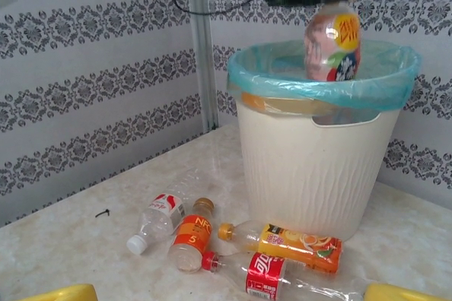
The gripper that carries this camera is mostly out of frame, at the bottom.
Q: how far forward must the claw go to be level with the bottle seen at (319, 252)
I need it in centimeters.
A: 29.0 centimeters
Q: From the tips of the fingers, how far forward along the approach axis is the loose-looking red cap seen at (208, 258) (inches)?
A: 12.1 inches
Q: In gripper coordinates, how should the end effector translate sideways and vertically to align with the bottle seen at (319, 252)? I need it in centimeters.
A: right 13.5 centimeters, down 21.3 centimeters
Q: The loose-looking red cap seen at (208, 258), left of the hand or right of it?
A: left
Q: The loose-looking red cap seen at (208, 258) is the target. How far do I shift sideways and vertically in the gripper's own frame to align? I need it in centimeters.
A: left 3.3 centimeters, down 23.7 centimeters
